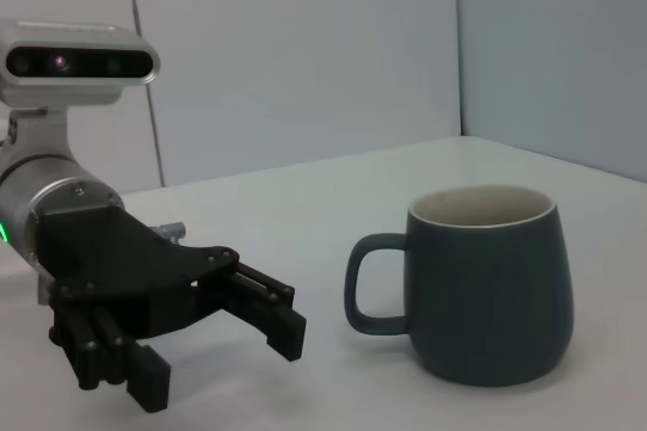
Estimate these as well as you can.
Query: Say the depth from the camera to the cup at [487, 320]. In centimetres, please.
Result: 36.3 centimetres from the camera.
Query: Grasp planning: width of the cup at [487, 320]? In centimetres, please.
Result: I'd say 12.5 centimetres.
